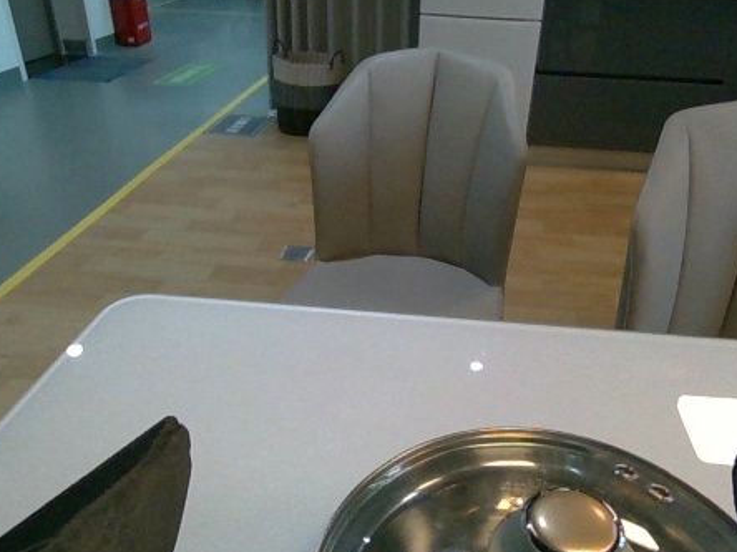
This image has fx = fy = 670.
1. Depth to the beige ribbed fabric chair at pixel 420,168, please. [meters] Roughly is fine. Number only.
1.5
2. Order point 402,204 and point 614,481 by distance to the camera: which is closest?
point 614,481
3. From where this photo was taken, how far away is point 316,277, in meters? Roughly is fine. Number only.
1.6
4. Depth check: which is nearer the camera, point 307,382 or point 77,493?
point 77,493
5. Is point 380,272 out past 3.9 meters from the camera?
no
6. Is the separation between point 331,118 and the camera under 2 meters?
yes
